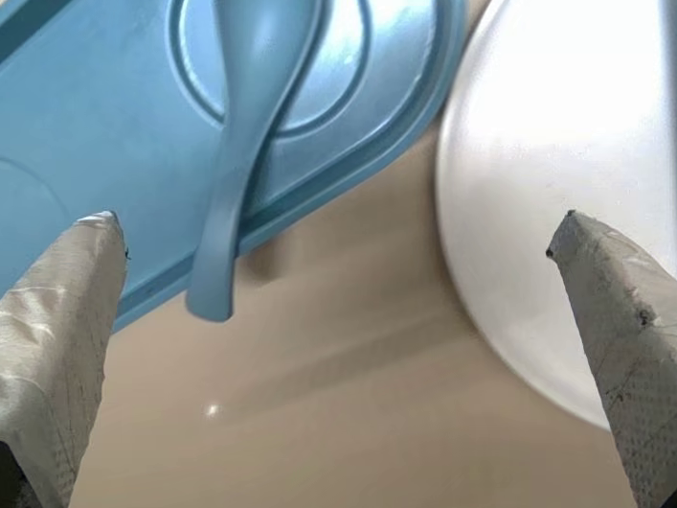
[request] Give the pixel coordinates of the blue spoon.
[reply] (x=257, y=38)
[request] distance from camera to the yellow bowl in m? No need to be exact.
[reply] not found
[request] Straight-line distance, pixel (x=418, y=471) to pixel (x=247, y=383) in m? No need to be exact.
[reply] 0.10
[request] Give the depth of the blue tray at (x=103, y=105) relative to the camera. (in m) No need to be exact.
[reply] 0.25
